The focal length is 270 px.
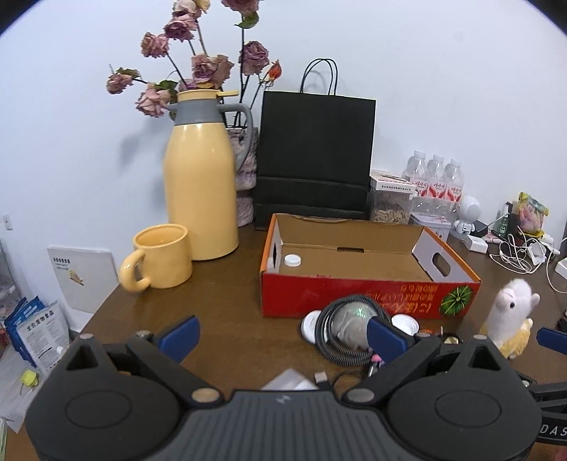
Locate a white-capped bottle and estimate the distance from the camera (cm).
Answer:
(292,260), 47.5 cm

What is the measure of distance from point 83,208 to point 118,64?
20.51 inches

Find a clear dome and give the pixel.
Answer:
(349, 329)

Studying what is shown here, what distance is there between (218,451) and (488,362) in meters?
0.09

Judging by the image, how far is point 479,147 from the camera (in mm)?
591

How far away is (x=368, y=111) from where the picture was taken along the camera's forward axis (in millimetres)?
487

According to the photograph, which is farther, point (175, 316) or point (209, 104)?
point (209, 104)

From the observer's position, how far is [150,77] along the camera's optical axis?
550 millimetres

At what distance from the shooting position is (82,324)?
101.1cm

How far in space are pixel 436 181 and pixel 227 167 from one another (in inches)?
21.72

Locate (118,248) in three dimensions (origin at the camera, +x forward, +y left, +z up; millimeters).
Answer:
(807, 591, 28)

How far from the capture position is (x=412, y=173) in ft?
2.06

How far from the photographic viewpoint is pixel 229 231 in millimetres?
496

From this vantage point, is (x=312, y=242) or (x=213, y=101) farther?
(x=312, y=242)

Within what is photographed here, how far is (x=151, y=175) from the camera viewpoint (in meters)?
0.69

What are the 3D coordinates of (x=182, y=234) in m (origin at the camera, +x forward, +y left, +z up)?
(0.432, 0.175, 0.037)

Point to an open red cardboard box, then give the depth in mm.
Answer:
(348, 285), 319 mm

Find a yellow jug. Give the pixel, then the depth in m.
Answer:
[200,177], 0.417 m

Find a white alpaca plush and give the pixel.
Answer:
(510, 315)

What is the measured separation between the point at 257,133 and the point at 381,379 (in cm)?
60.5

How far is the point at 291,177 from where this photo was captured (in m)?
0.58

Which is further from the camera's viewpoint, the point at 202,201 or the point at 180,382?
the point at 202,201
